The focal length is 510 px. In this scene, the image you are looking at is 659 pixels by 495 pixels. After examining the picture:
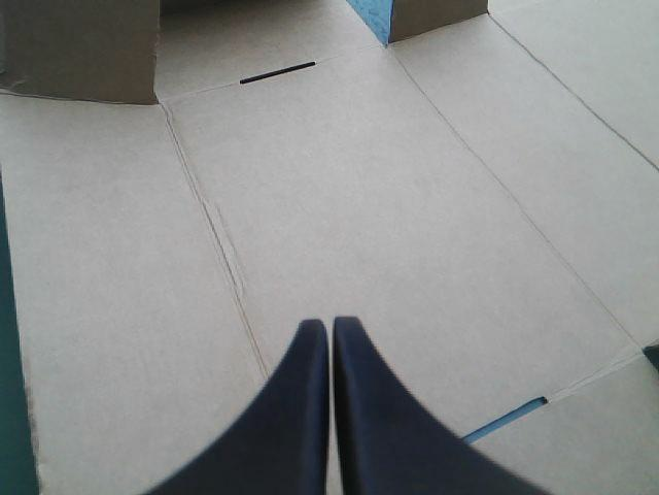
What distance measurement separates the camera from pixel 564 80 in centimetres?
40.8

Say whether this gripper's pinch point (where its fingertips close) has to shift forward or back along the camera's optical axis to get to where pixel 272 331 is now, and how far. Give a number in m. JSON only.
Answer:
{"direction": "forward", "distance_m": 0.154}

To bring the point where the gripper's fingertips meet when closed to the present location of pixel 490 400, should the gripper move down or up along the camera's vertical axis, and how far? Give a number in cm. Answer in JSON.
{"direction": "down", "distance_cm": 5.7}

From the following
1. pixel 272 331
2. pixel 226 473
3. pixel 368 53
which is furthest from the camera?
pixel 368 53

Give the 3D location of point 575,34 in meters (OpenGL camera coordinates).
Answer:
(0.218, 0.164, -0.449)

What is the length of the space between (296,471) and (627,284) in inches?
11.53

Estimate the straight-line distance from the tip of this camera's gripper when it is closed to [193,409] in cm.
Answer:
15.6

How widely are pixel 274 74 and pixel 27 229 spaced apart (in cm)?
21.0

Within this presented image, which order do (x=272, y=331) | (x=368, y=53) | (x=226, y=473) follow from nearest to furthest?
(x=226, y=473) < (x=272, y=331) < (x=368, y=53)

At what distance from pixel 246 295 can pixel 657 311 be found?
0.229 m

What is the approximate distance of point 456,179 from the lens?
340mm

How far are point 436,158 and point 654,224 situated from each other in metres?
0.141

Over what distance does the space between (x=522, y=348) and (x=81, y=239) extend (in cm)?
25.7

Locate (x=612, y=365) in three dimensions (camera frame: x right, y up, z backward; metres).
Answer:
(0.149, -0.075, -0.268)

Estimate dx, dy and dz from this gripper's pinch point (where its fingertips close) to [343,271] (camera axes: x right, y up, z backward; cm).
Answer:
(0.9, 0.2, -17.6)

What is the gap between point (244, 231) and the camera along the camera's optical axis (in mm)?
312

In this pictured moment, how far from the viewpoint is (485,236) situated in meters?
0.313

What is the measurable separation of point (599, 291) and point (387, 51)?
0.249 metres

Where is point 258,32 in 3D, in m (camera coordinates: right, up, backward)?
(-0.057, 0.161, -0.433)

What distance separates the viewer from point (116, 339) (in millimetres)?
269

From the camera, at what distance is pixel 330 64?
1.346 ft

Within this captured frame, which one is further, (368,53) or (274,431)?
(368,53)

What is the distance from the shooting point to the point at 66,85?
1.288 ft

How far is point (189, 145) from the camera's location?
1.164 feet

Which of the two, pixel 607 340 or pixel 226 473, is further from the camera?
pixel 607 340

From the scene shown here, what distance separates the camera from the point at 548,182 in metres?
0.341
